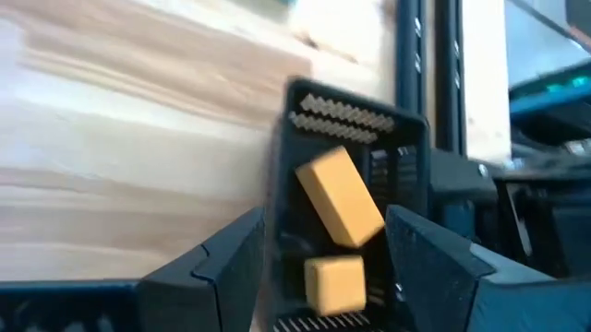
Q: how much farther is the point at (308, 80) compared to the point at (252, 239)
Report lengths in mm. Roughly is fine.
A: 91 mm
Q: whats closer to the camera the point at (519, 194) or the point at (402, 115)
A: the point at (519, 194)
Q: Compute the depth of the point at (402, 295) in camera coordinates. Report lengths in mm. Roughly is fine.
A: 214 mm
Q: In this picture, how far from the camera is the point at (117, 258), in mm? Roughly is fine.
A: 168 mm
